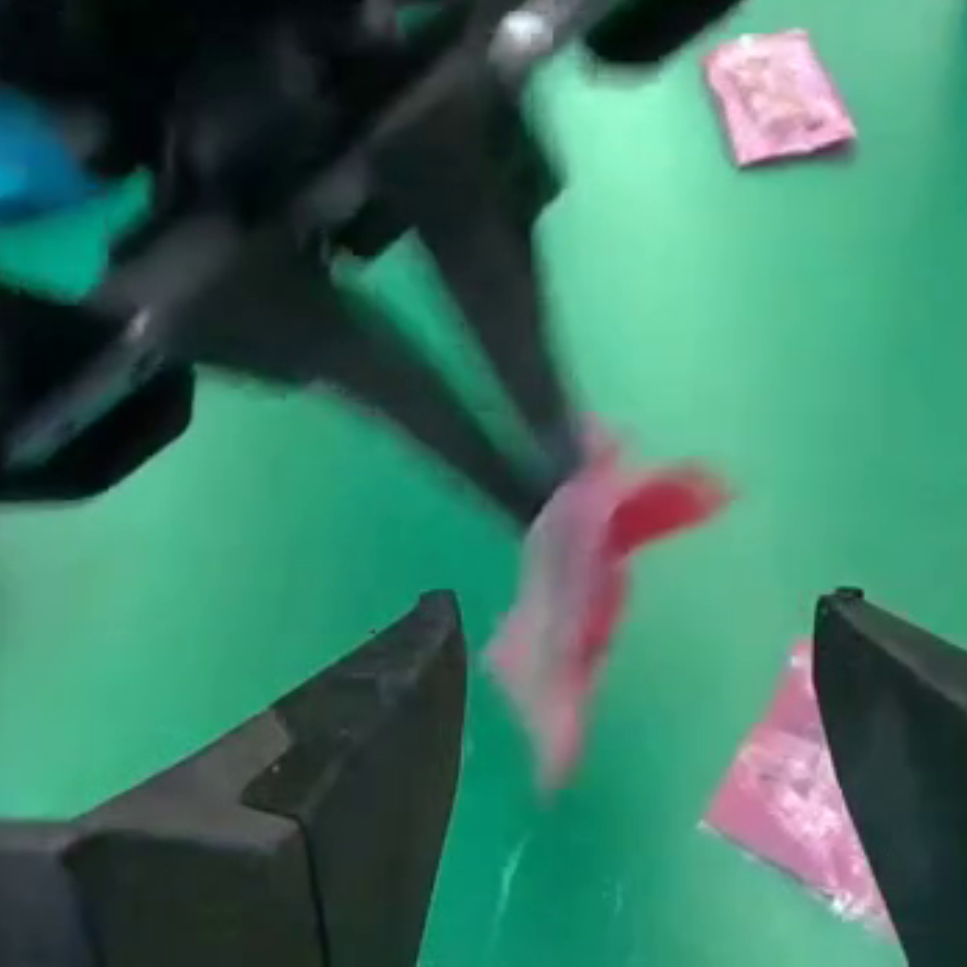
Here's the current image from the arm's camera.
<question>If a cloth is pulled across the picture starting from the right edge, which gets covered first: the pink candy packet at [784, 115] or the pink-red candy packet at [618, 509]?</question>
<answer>The pink candy packet.</answer>
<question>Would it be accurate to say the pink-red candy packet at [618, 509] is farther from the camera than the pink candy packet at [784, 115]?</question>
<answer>No.</answer>
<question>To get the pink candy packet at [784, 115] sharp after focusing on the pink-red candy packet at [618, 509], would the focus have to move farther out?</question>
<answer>Yes.</answer>
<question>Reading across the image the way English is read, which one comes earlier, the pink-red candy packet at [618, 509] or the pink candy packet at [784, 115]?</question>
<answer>The pink-red candy packet.</answer>
